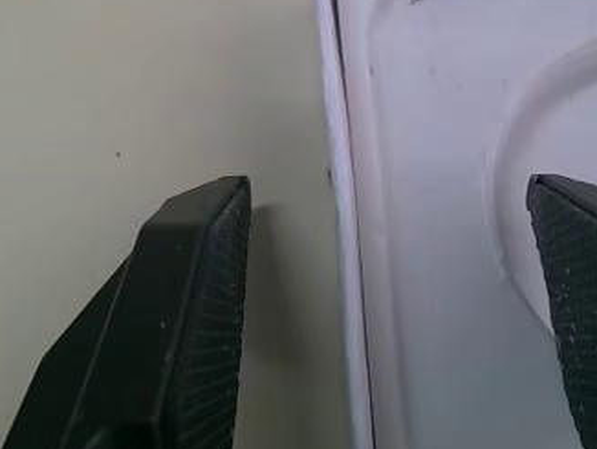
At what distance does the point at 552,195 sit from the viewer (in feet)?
0.293

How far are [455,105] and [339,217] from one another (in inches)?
1.05

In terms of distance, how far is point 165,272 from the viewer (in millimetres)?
73

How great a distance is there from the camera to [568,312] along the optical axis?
0.281ft

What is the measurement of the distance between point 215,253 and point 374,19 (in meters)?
0.049

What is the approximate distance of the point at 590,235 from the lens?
0.078 meters

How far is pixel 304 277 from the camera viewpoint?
10.2cm

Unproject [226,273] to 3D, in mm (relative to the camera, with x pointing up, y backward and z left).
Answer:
(-6, -84, 8)

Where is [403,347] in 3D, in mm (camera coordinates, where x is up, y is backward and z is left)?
(-16, -99, -14)

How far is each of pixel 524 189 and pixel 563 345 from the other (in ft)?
0.100

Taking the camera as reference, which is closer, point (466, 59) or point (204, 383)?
point (204, 383)

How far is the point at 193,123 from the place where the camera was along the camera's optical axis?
10.9cm

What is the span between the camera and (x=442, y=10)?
10.9 cm

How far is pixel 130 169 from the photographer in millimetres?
110

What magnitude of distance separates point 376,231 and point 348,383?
0.022 meters

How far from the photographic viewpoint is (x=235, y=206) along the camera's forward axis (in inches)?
3.59

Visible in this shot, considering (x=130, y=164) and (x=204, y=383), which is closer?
(x=204, y=383)

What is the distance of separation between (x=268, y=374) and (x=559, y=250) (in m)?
0.041

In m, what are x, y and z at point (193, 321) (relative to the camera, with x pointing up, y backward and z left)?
(-0.009, -0.069, 0.010)

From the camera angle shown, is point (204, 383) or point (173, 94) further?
point (173, 94)
